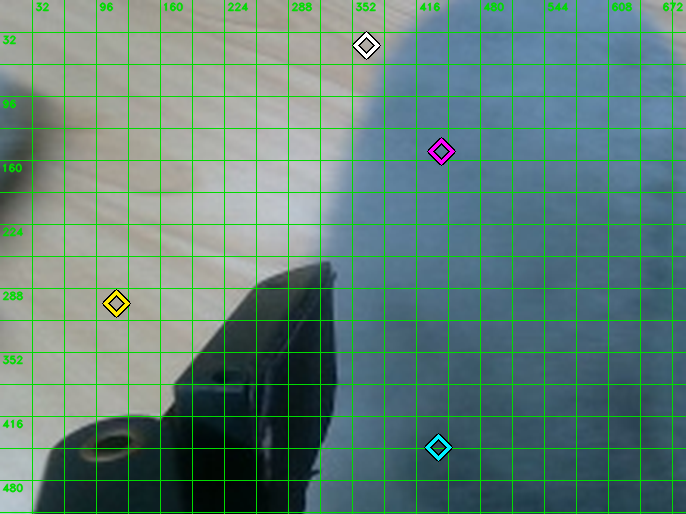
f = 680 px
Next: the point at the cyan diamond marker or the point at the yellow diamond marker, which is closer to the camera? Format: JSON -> {"estimate": "point at the cyan diamond marker"}
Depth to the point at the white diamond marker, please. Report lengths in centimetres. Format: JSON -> {"estimate_cm": 21.7}
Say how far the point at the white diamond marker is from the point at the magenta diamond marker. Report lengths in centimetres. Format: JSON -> {"estimate_cm": 5.0}
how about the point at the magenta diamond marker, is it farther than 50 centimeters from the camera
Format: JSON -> {"estimate": false}
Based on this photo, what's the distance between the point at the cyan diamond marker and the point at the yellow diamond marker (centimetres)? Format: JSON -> {"estimate_cm": 9.4}
